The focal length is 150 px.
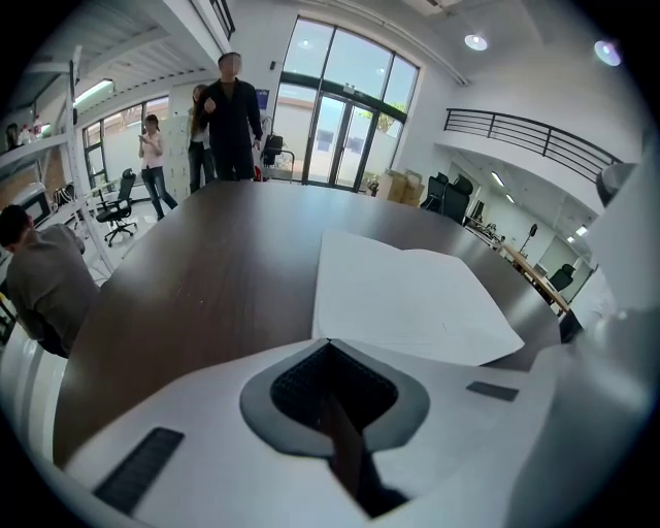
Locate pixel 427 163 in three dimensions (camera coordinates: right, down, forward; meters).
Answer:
(3.275, -3.313, 4.121)

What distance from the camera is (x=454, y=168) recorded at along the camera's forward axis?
4.387m

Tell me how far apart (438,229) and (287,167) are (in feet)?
12.720

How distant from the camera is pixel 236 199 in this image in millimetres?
332

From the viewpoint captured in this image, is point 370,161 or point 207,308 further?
point 370,161

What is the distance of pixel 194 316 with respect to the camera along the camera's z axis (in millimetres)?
119

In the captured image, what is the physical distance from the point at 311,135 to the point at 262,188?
4.067m

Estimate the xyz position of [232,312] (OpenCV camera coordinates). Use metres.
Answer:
(-0.095, 0.049, 0.135)

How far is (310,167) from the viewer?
3.765m

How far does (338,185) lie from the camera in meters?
4.311

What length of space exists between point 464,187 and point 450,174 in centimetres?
517.6

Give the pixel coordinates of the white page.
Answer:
[413,294]

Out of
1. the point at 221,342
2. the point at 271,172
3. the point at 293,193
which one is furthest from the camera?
the point at 271,172

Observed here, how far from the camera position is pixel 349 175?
421.2 centimetres

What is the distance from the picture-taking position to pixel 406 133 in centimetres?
342.2

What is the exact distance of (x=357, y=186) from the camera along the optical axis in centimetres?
441.6

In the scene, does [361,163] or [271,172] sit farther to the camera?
[361,163]

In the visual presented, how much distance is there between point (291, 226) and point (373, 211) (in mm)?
289
